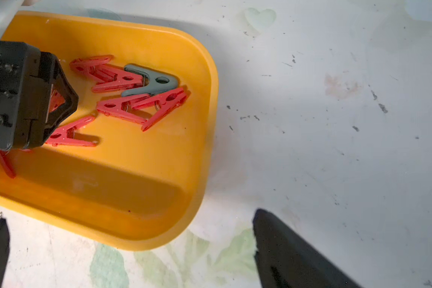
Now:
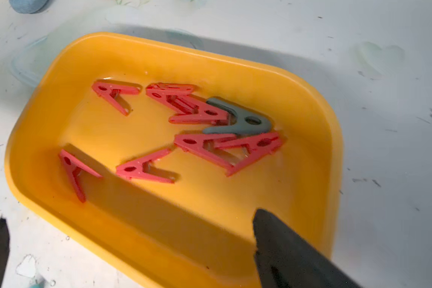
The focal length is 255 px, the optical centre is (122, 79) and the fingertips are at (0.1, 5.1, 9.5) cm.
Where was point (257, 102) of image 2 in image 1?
[165, 64]
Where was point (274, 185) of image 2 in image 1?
[181, 132]
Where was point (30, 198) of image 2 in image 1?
out of view
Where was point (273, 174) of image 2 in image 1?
[179, 123]
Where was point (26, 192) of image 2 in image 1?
out of view
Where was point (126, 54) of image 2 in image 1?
[47, 31]
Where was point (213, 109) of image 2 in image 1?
[129, 74]
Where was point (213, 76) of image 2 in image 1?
[127, 45]
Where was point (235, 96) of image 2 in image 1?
[147, 61]
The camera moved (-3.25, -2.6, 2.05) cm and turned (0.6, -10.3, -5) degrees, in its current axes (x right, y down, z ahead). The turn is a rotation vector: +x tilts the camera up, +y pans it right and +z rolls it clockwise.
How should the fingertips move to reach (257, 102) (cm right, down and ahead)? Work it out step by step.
Same point in image 1: (165, 64)
Lens distortion: small
Corrected for the turn = (165, 64) rotated by (-0.6, 10.3, 5) degrees = (215, 72)
Shift in x = 215 − 257 = -42 px
Pixels from centre = 215 − 122 = 93 px
Depth = (focal length × move right − pixels from centre × move ahead) / shift = (255 × (-3.25) − 93 × 2.05) / (-42) = (-828.75 − 190.65) / (-42) = -1019.4 / (-42) = 24.3 cm
Right of the camera ≈ 12.8 cm
Down from the camera ≈ 2.0 cm
Offset = (right, down, depth) − fingertips = (12.8, 2.0, 24.3) − (0.1, 5.1, 9.5) = (12.7, -3.1, 14.8) cm
Between the fingers? no
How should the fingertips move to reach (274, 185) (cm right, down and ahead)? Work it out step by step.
Same point in image 1: (181, 132)
Lens distortion: small
Corrected for the turn = (181, 132) rotated by (-0.6, 10.3, 5) degrees = (227, 145)
Shift in x = 227 − 274 = -47 px
Pixels from centre = 227 − 122 = 105 px
Depth = (focal length × move right − pixels from centre × move ahead) / shift = (255 × (-3.25) − 105 × 2.05) / (-47) = (-828.75 − 215.25) / (-47) = -1044 / (-47) = 22.2 cm
Right of the camera ≈ 13.3 cm
Down from the camera ≈ 8.6 cm
Offset = (right, down, depth) − fingertips = (13.3, 8.6, 22.2) − (0.1, 5.1, 9.5) = (13.2, 3.5, 12.7) cm
Between the fingers? no
